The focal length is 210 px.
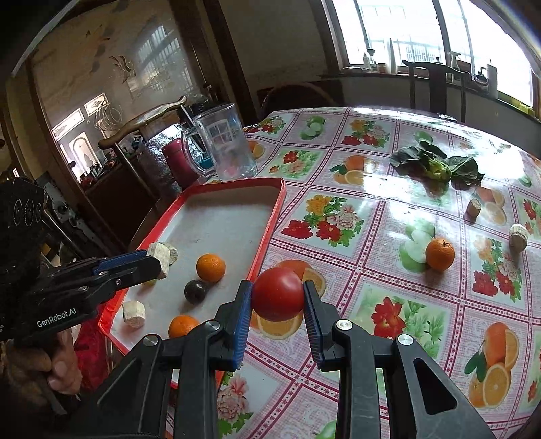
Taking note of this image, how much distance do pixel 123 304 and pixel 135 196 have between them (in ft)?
3.41

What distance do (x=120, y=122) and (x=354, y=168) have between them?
5.030 feet

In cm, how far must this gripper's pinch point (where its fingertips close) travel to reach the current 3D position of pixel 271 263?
11.0

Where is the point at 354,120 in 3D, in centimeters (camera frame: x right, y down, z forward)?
(17.6, -25.1, 39.6)

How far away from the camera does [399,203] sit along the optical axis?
0.25 meters

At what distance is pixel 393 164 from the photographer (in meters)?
0.30

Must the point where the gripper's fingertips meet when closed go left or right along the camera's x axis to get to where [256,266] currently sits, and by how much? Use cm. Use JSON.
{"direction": "left", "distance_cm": 2.1}

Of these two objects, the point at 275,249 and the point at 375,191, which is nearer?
the point at 275,249

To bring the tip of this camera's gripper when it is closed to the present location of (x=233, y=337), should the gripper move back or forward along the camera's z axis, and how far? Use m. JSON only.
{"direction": "back", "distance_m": 0.056}

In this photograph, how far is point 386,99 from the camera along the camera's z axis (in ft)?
3.55

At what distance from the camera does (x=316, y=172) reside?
13.90 inches

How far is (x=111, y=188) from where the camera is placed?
877mm

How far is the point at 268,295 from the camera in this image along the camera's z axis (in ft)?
0.35

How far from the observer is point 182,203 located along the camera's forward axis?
14.50 inches

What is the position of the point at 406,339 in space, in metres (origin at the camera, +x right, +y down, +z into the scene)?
(0.053, 0.043, 0.064)

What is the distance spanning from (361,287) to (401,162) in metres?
0.25

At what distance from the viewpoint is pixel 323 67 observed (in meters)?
1.20

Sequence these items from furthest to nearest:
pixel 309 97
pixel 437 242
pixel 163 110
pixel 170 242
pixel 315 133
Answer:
pixel 309 97
pixel 163 110
pixel 315 133
pixel 170 242
pixel 437 242

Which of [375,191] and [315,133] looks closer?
[375,191]

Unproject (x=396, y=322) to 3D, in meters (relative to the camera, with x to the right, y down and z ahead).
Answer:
(0.109, 0.081, 0.153)

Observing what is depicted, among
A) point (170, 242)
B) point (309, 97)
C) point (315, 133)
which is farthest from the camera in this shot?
point (309, 97)

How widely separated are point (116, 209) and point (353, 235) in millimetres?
1243

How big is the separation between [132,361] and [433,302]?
22.9cm

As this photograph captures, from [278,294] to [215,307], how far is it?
13.5cm

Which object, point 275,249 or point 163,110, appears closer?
point 275,249

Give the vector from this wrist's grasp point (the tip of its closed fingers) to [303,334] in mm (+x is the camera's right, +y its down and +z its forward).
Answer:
(24, 56, 43)

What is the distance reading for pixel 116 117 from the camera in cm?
95.5
